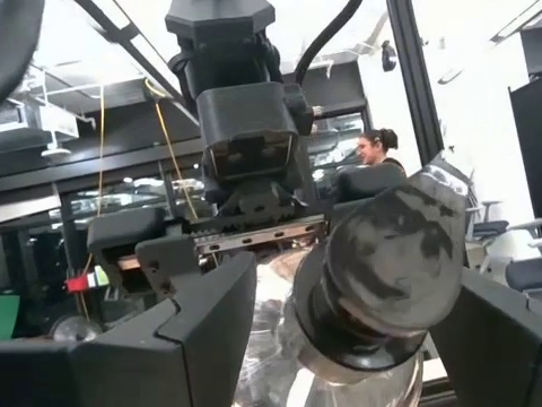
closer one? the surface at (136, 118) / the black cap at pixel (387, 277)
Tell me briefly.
I'd say the black cap at pixel (387, 277).
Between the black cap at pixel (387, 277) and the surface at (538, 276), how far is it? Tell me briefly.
Straight line: 2.48 m.
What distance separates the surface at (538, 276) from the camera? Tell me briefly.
Maybe 1.97 m.
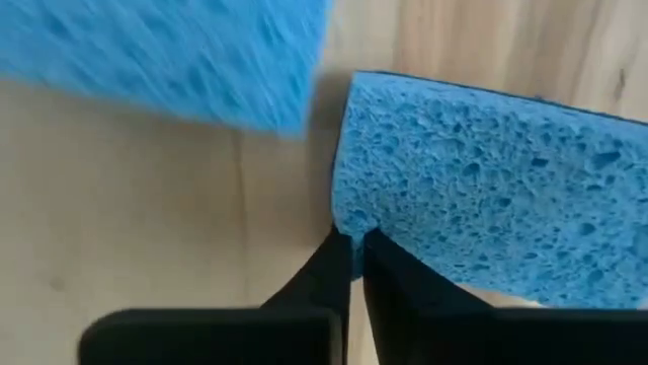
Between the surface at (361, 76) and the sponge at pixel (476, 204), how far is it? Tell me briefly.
Straight line: 0.05 m.
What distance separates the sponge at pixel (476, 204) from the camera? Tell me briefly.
Maybe 0.09 m.
